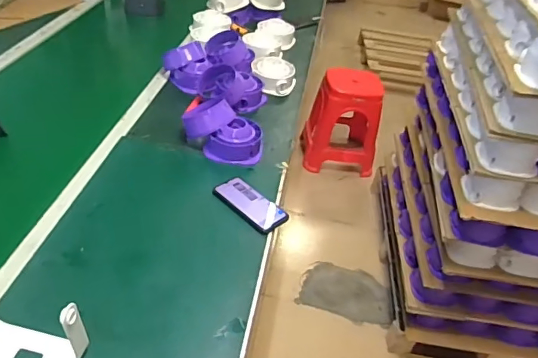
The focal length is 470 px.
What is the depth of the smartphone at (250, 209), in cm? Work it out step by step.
Edge pixels: (224, 182), (278, 226)
Actual size across the view: about 14.4 cm
Size in the image = sqrt((278 - 224)^2 + (226 - 182)^2) = 70 px
Distance from the camera = focal length * actual size / size in the image = 470 * 14.4 / 70 = 96.7 cm
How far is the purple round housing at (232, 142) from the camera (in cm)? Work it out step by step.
Edge pixels: (203, 143), (263, 143)
Actual size across the view: about 13.8 cm
Size in the image = 263 - 203 = 60 px
Distance from the camera = focal length * actual size / size in the image = 470 * 13.8 / 60 = 108.1 cm
